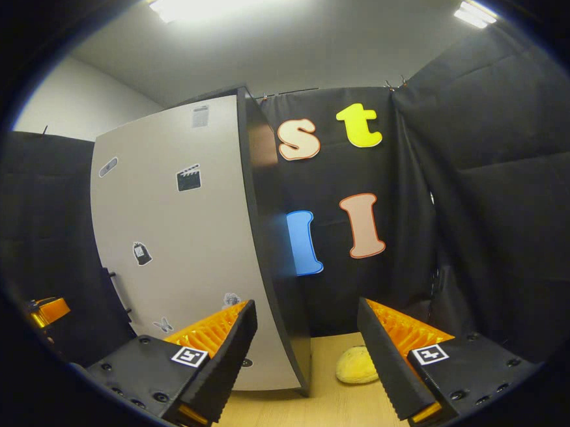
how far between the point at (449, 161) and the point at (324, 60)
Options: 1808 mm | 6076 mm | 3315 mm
1808 mm
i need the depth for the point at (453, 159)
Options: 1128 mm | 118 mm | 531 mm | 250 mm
531 mm
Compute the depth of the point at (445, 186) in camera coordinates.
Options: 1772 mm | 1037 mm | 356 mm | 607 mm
607 mm
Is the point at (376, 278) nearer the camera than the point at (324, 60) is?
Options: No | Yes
Yes
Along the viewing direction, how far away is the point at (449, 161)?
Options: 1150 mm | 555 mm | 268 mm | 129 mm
555 mm
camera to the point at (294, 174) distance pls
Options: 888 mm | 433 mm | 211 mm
888 mm
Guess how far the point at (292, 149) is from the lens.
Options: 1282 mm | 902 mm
902 mm
